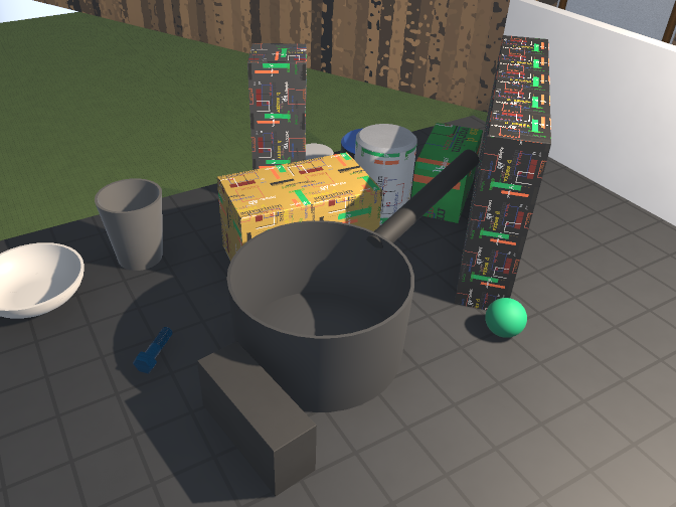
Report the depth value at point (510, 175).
23.0 in

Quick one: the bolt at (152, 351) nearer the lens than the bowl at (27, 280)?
yes

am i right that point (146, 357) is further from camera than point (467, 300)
no

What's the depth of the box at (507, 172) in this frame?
23.0 in

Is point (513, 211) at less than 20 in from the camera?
no

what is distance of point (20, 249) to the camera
27.0 in

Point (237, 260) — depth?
23.2 in

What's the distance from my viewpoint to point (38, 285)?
26.7 in

